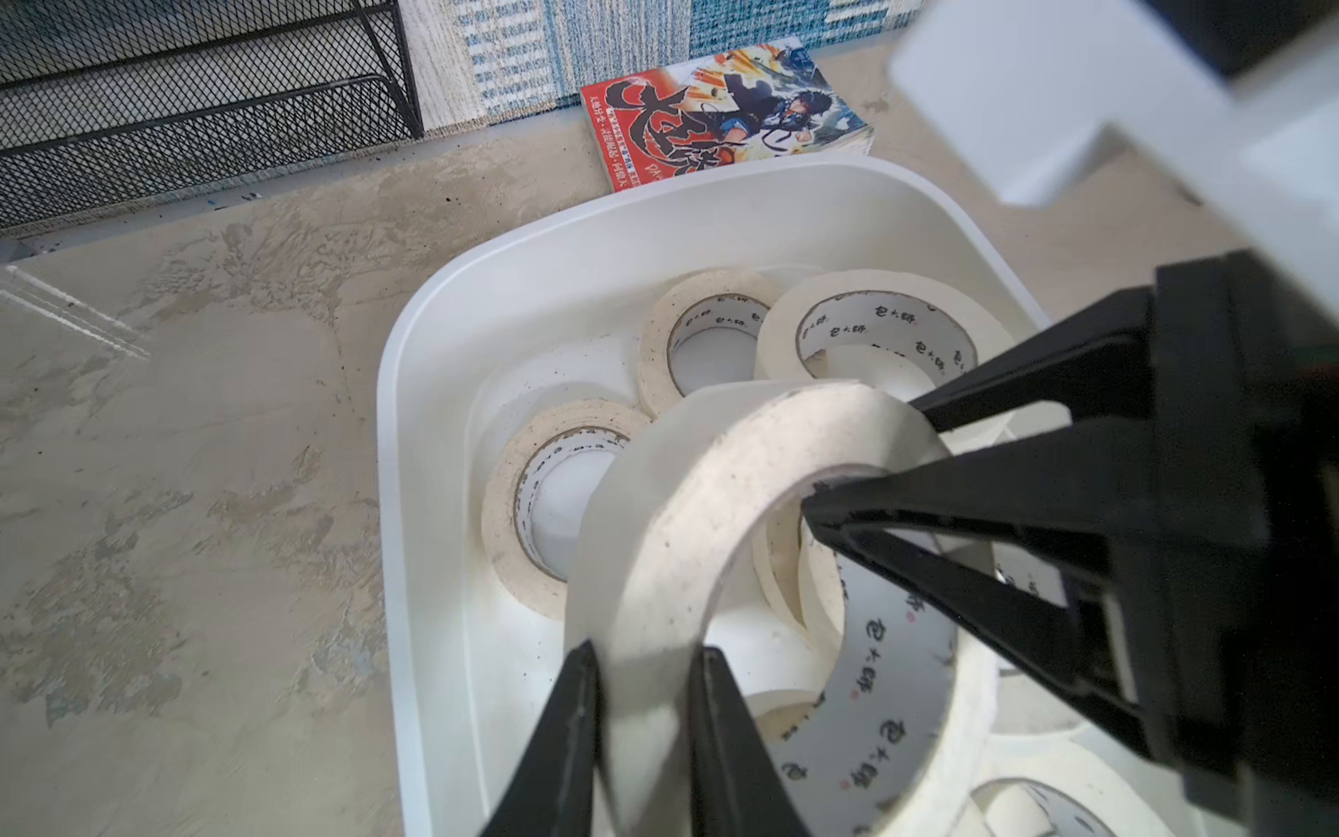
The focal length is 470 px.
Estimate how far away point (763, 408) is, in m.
0.091
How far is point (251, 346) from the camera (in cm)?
33.3
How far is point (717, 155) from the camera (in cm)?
36.1
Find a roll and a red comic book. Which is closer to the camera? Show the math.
Roll: pixel (727, 298), depth ~ 30.0 cm
Red comic book: pixel (736, 106), depth ~ 38.0 cm
Comparison: 30.0 < 38.0
Closer: roll
